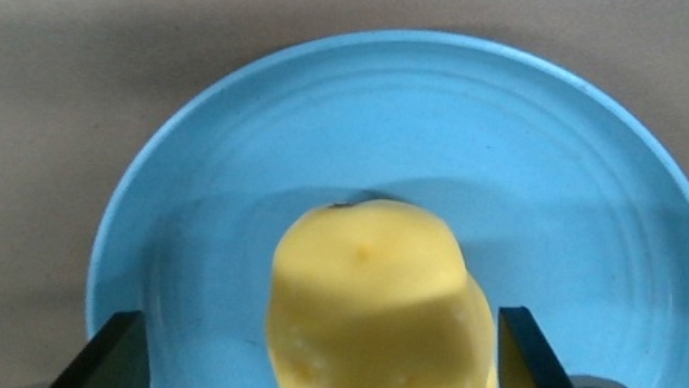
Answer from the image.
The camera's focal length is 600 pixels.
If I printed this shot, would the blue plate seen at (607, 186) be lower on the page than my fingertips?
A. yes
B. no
B
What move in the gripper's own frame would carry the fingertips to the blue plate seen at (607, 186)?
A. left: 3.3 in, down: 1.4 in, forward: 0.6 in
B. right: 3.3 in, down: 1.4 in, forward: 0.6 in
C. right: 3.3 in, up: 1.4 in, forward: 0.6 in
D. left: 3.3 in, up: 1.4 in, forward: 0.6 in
C
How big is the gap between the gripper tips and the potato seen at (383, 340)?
0.9 in.
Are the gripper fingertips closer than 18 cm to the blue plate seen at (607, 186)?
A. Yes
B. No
A
